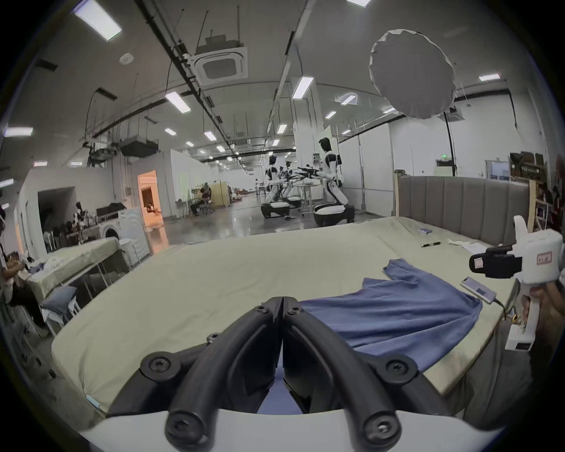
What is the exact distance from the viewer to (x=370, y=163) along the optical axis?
2.973 metres

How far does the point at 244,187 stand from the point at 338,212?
6.379 m

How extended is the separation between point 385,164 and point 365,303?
3.046 m

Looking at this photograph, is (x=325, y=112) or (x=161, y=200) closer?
(x=161, y=200)

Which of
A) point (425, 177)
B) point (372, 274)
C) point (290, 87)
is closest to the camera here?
point (372, 274)

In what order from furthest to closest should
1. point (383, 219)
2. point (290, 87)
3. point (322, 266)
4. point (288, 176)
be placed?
point (290, 87) → point (288, 176) → point (383, 219) → point (322, 266)

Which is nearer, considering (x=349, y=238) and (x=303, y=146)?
(x=349, y=238)

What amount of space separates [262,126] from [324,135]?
561.2cm

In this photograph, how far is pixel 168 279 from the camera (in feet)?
1.976

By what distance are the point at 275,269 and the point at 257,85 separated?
24.553ft

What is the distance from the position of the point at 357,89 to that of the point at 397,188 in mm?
7910

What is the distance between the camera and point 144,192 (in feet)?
19.617

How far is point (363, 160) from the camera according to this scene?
319.3cm

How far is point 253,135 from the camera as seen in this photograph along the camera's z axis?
8100 mm

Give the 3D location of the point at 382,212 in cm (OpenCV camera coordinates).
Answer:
(195.3, -29.0, 291.7)

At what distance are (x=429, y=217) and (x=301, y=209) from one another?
4.041 m

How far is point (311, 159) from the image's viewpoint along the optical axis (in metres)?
5.962

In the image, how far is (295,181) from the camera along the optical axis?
5.130 m

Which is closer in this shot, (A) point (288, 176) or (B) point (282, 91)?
(A) point (288, 176)

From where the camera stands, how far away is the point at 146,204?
611.2cm

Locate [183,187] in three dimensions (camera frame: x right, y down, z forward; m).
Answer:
(-4.609, -1.851, 6.787)

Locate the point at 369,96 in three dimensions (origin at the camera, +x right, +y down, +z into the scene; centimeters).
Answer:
(429.4, -648.1, 588.0)

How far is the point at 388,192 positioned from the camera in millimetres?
2613
